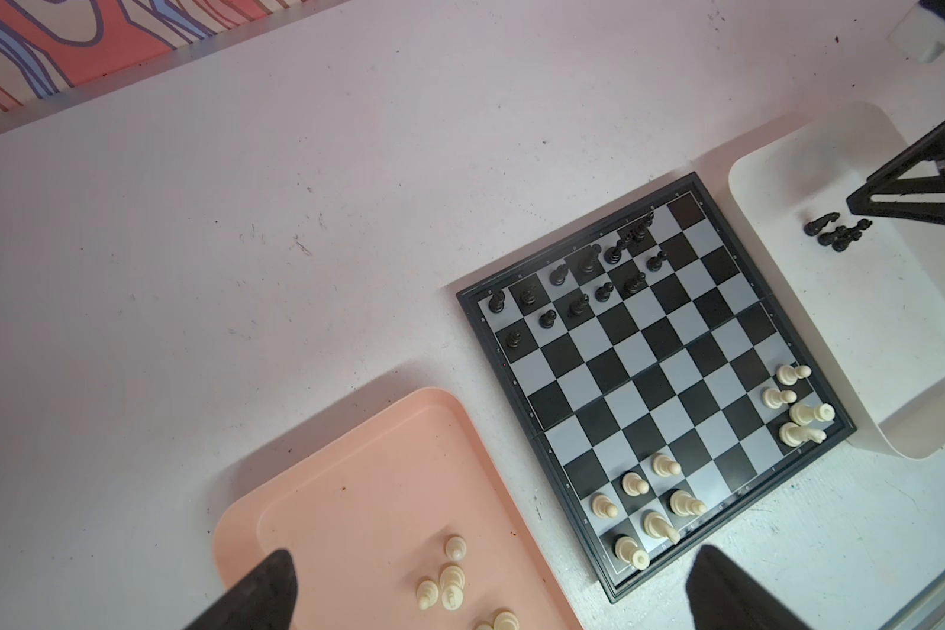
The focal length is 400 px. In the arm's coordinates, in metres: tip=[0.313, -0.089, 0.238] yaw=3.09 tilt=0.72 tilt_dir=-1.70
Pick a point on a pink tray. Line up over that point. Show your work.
Pink tray: pixel (365, 509)
Spot straight below the gripper: (465, 497)
Gap right in the image ≈ -0.077 m
Gap up in the image ≈ -0.008 m
Image right, in the arm's axes = (cos(yaw), sin(yaw)) = (cos(3.09), sin(3.09)) = (-0.999, 0.052)
Image up, in the arm's axes = (-sin(yaw), cos(yaw)) = (-0.052, -0.999)
Move = gap right * image right + gap up * image up = -0.077 * (-0.999, 0.052) + (-0.008) * (-0.052, -0.999) = (0.077, 0.004) m
Goal = tip + move = (0.313, -0.089) + (0.077, 0.004) = (0.390, -0.085) m
Distance to move = sqrt(0.077^2 + 0.004^2) = 0.077 m
Already lined up (within 0.02 m)? 0.077 >= 0.02, so no
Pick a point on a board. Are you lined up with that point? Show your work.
Board: pixel (646, 375)
Spot straight below the gripper: (465, 497)
Gap right in the image ≈ 0.147 m
Gap up in the image ≈ 0.088 m
Image right, in the arm's axes = (cos(yaw), sin(yaw)) = (cos(3.09), sin(3.09)) = (-0.999, 0.052)
Image up, in the arm's axes = (-sin(yaw), cos(yaw)) = (-0.052, -0.999)
Move = gap right * image right + gap up * image up = 0.147 * (-0.999, 0.052) + 0.088 * (-0.052, -0.999) = (-0.151, -0.080) m
Goal = tip + move = (0.313, -0.089) + (-0.151, -0.080) = (0.162, -0.169) m
Distance to move = sqrt((-0.151)^2 + (-0.080)^2) = 0.171 m
Lined up (within 0.02 m)? 0.171 >= 0.02, so no
